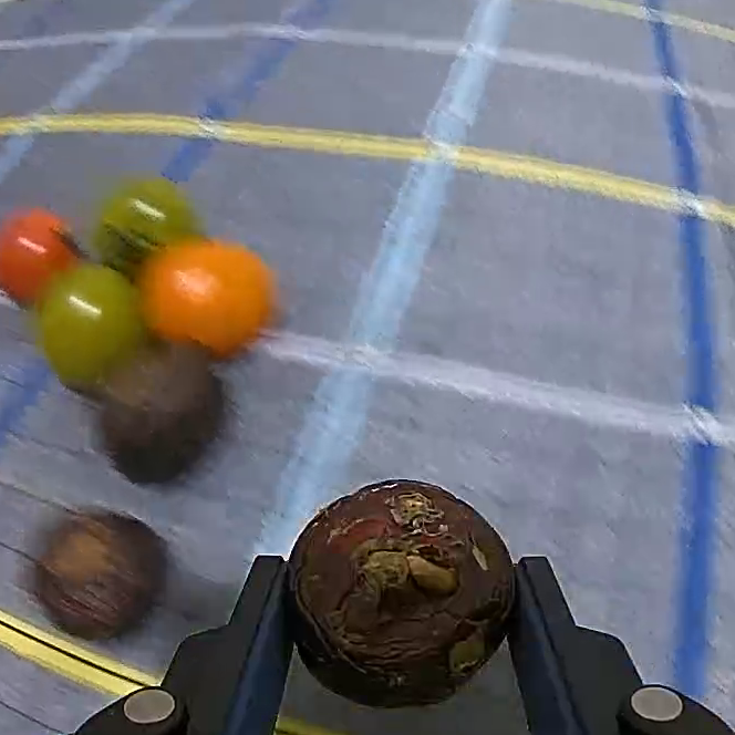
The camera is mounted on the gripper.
the dark brown wrinkled fruit located at (401,592) depth value (cm) ... 10.2
the dark brown wrinkled fruit located at (401,592) physical width (cm) ... 3.6
